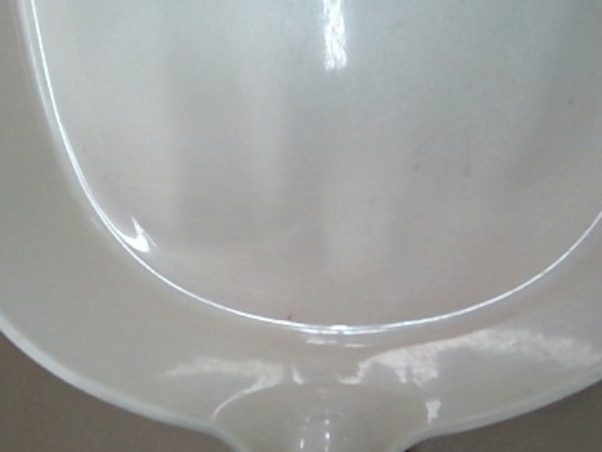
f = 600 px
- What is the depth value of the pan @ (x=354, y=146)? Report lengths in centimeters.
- Seen from the camera, the pan @ (x=354, y=146) lies at a depth of 19.8 centimeters.
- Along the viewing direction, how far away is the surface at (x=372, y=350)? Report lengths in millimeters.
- Along the camera's viewing axis, the surface at (x=372, y=350) is 182 millimeters out.
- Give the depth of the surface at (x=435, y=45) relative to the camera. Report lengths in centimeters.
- The camera is separated from the surface at (x=435, y=45) by 19.3 centimeters.
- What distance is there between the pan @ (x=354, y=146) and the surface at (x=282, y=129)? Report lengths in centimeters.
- The actual distance between the pan @ (x=354, y=146) and the surface at (x=282, y=129) is close to 2.5 centimeters.
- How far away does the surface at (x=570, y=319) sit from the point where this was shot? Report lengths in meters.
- In this image, the depth of the surface at (x=570, y=319) is roughly 0.161 meters.
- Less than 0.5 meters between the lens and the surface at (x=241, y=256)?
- Yes
